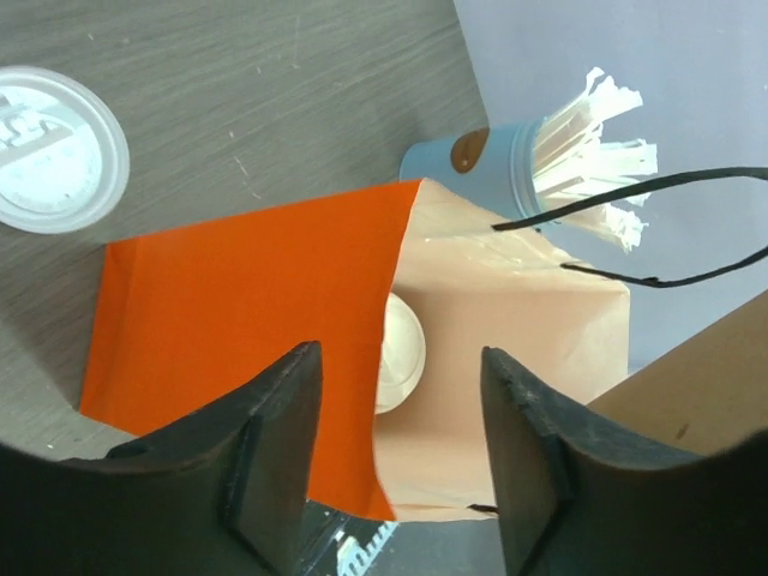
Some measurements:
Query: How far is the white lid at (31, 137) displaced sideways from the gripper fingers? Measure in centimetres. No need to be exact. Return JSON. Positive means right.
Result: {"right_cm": -22}
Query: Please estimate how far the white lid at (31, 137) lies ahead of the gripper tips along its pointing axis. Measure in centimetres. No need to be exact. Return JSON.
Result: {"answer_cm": 18}
